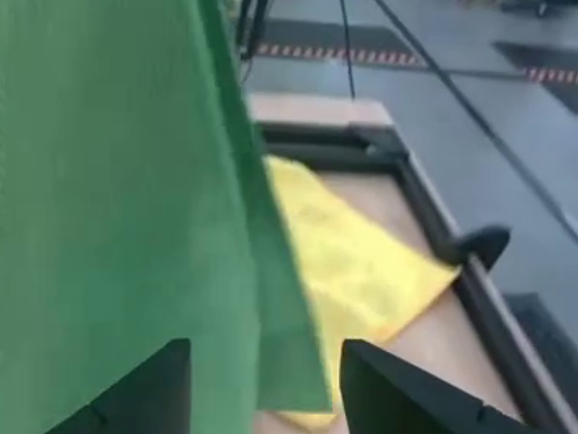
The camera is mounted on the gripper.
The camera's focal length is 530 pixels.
> how far left right up down to get on the teal microfiber towel at (118,253)
(in m) Roughly is fine.
That's 0.04 m to the left and 0.01 m up.
> How far ahead along the tool axis is the yellow towel at (372,280) from the TCP? (in m) Roughly is fine.
Approximately 0.35 m.
> would 0.02 m of forward travel leave the gripper short of the teal microfiber towel at (118,253)
yep
> Where is the yellow towel at (372,280) left-right relative to the gripper fingers, and how far? (in m) Roughly is fine.
For the yellow towel at (372,280): 0.13 m to the right.
